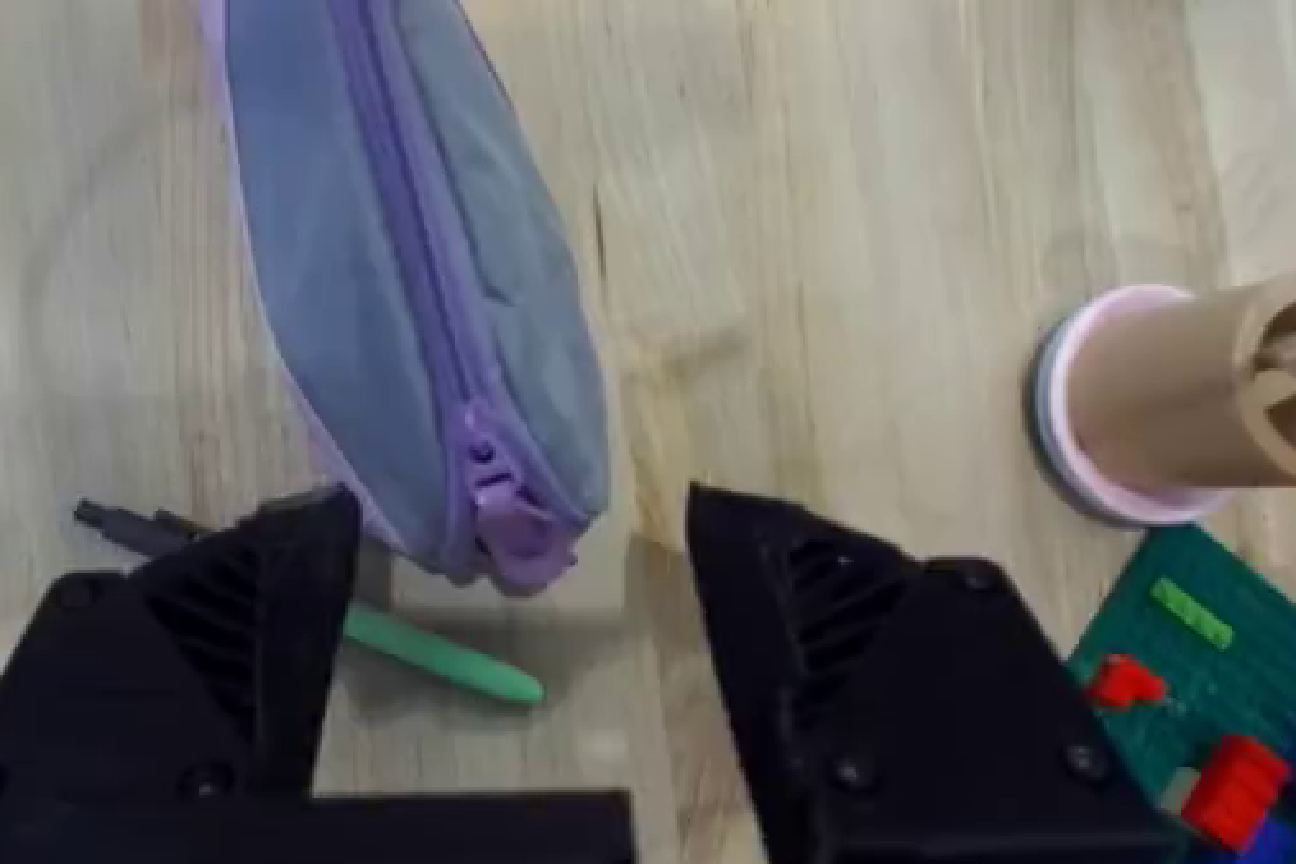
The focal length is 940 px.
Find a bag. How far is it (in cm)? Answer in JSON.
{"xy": [417, 285], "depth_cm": 20.1}
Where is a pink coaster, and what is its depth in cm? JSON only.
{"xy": [1161, 507], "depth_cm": 30.2}
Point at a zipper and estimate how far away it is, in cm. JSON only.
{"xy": [515, 515], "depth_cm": 20.6}
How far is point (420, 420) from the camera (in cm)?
20.2
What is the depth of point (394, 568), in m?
0.286
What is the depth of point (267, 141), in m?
0.235
